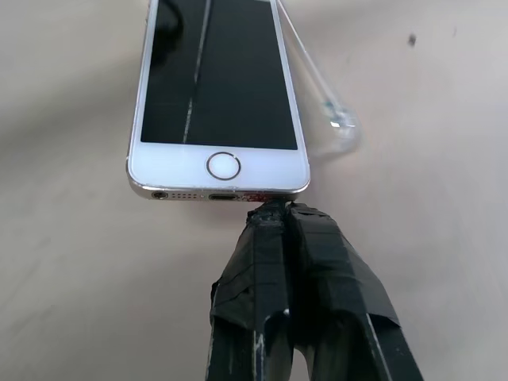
### What would you say the width of the home button at pixel (223, 164) is?
1.1 centimeters.

